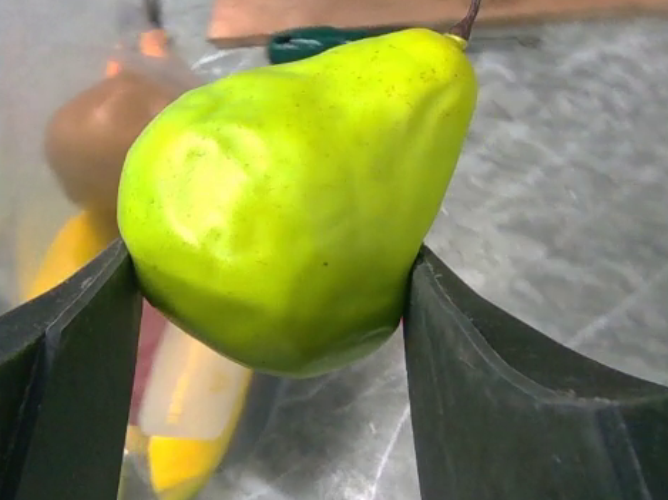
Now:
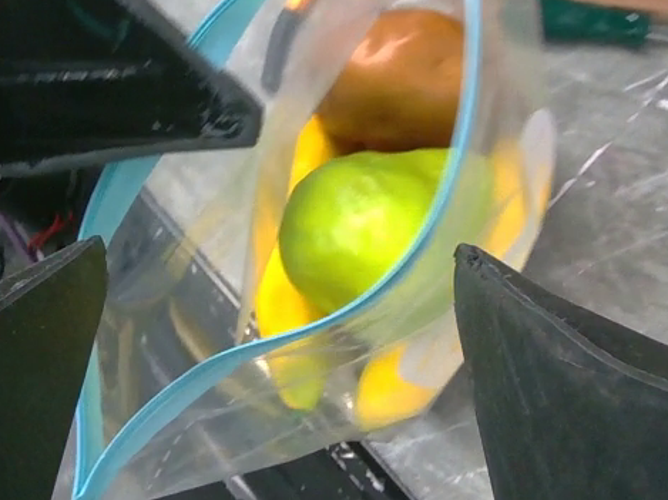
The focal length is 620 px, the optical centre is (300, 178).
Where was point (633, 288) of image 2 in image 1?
hidden
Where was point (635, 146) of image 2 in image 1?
hidden
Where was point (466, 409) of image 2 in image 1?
[294, 454]
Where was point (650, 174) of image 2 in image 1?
hidden
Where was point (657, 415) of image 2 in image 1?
on the gripper
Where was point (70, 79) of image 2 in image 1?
out of view
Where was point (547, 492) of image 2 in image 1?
on the gripper
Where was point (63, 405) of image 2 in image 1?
on the gripper
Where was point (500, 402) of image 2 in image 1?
on the gripper
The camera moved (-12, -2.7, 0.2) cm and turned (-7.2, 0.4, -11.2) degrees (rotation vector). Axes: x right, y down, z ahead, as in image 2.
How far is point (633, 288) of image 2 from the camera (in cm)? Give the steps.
Match in image 1: hidden, so can't triangulate
Depth ≈ 32.4 cm
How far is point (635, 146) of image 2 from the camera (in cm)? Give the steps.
Match in image 1: hidden, so can't triangulate
Depth ≈ 34.2 cm
